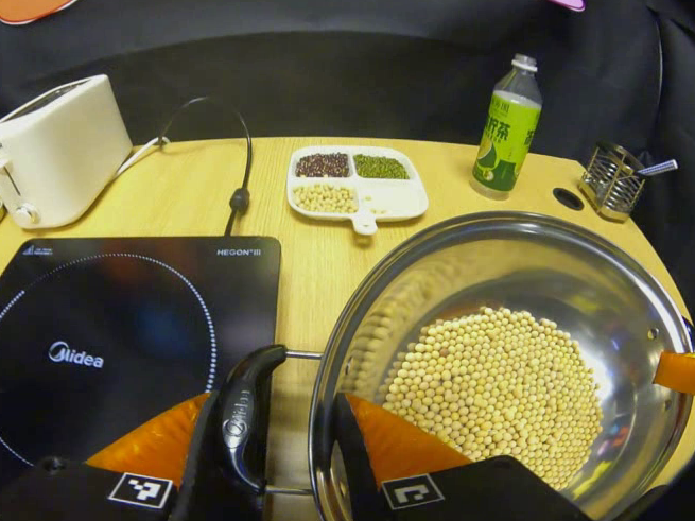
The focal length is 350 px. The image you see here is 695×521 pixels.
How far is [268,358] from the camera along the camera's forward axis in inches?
5.64

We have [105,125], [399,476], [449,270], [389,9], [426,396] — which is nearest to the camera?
[399,476]

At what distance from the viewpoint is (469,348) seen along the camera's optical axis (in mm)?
213

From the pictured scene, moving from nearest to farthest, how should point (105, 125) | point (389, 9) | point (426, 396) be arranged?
point (426, 396), point (105, 125), point (389, 9)

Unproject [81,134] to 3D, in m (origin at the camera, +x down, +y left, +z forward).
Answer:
(-0.173, 0.306, 0.282)

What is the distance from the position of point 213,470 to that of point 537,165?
57.2 centimetres

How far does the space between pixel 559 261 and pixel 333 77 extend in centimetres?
44.5

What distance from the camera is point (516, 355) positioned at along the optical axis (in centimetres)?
21.1

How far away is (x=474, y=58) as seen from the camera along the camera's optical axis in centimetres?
46.1

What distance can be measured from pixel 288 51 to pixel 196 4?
0.566 feet

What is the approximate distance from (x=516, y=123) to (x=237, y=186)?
0.329 meters

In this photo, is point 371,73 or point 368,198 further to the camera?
point 371,73

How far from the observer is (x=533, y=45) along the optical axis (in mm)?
430

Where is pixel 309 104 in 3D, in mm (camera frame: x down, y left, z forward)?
(-287, 53, 496)

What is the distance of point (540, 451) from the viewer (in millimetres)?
159

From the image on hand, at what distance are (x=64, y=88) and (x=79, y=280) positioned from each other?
35.9 cm

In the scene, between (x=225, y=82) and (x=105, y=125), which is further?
(x=225, y=82)

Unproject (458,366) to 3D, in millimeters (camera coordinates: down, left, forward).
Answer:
(77, -74, 203)

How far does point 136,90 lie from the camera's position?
40.9 centimetres

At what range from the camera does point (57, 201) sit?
0.270m

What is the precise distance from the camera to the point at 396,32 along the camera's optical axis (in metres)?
0.418

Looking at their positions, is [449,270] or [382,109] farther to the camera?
[382,109]

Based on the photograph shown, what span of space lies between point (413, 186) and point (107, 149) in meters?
0.400
